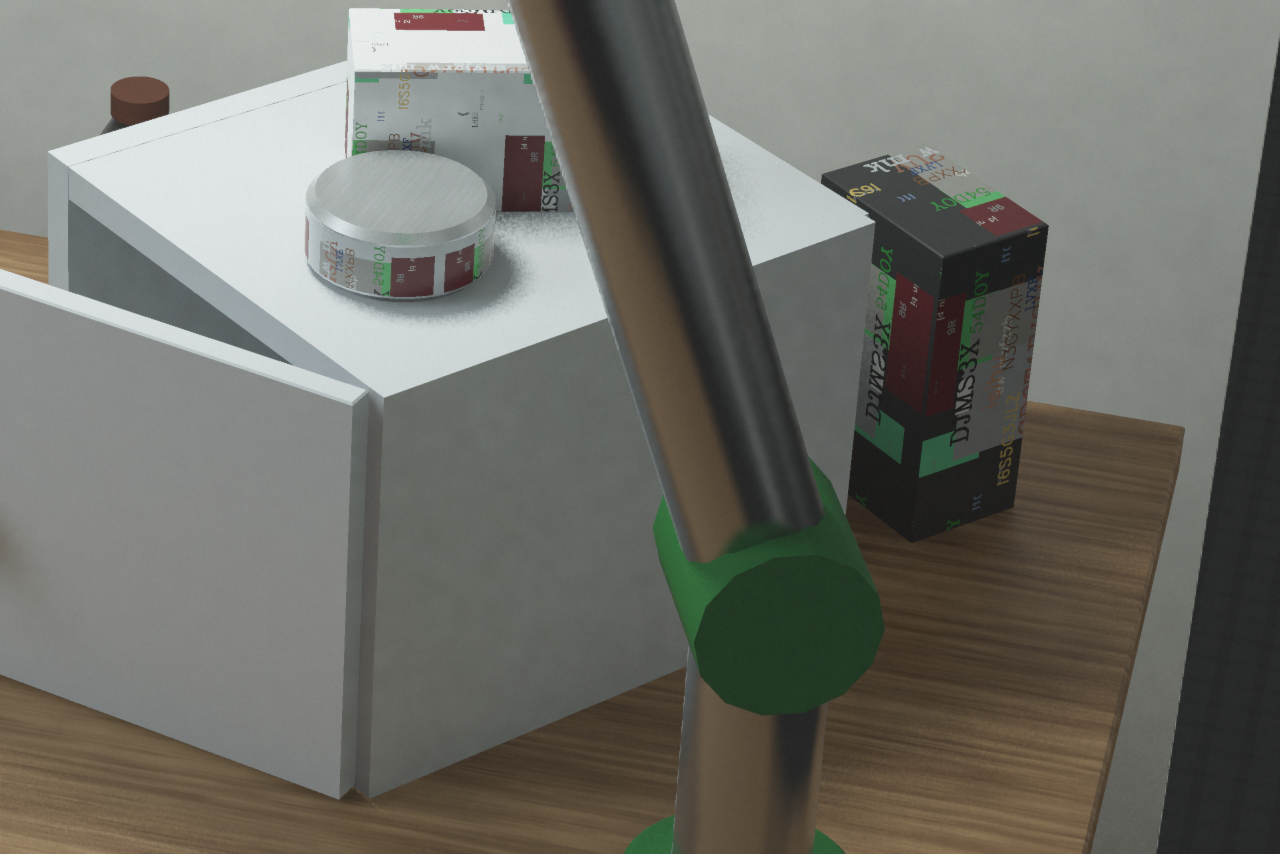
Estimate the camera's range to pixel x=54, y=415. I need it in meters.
About 2.03 metres.

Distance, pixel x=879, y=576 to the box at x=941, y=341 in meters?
About 0.12 metres.

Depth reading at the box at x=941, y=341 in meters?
About 2.21 metres.

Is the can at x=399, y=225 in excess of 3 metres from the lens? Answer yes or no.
No.

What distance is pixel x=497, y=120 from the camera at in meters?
About 2.07 metres.

